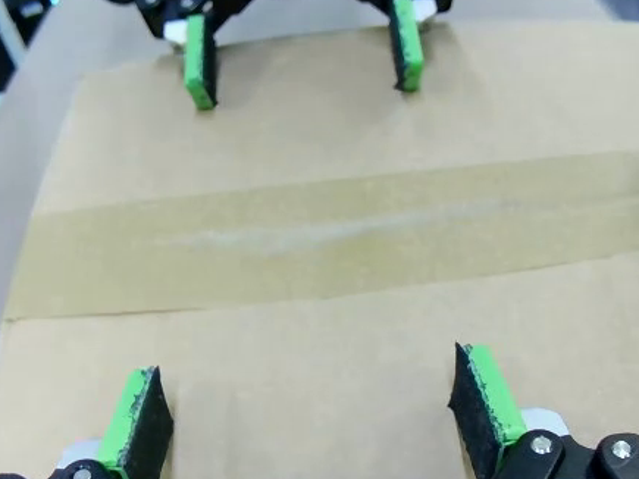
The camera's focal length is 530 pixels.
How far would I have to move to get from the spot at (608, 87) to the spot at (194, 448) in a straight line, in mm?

222

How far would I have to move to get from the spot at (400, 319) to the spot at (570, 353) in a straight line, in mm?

54

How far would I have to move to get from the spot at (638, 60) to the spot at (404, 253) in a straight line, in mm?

169

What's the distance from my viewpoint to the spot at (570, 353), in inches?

5.8

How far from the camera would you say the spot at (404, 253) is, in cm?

17.1

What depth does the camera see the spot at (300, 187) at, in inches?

7.5

